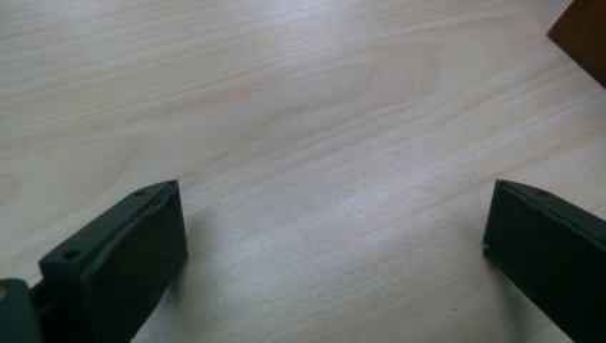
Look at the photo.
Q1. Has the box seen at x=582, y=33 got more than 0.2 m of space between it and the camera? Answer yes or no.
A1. No

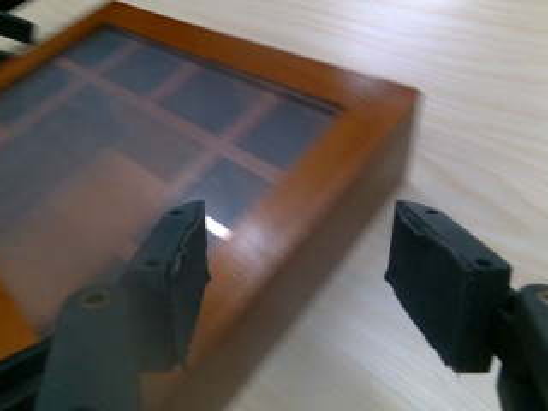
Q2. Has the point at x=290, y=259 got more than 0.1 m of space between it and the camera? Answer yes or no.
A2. Yes

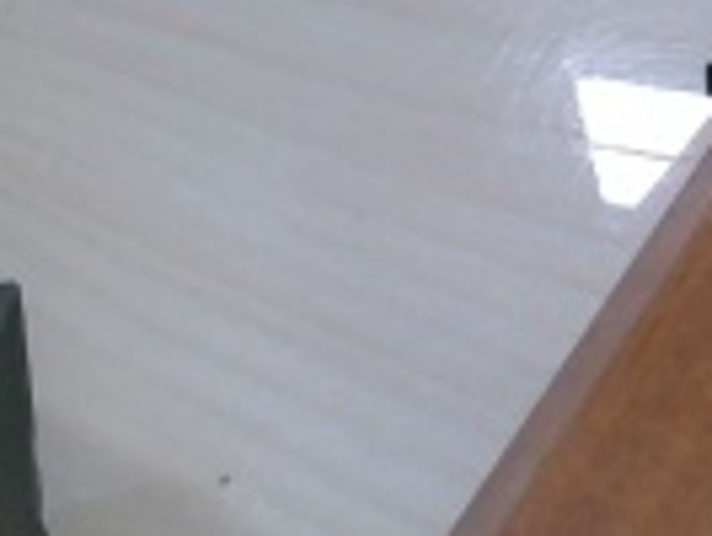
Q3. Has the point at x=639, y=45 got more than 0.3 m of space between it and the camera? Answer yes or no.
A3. No

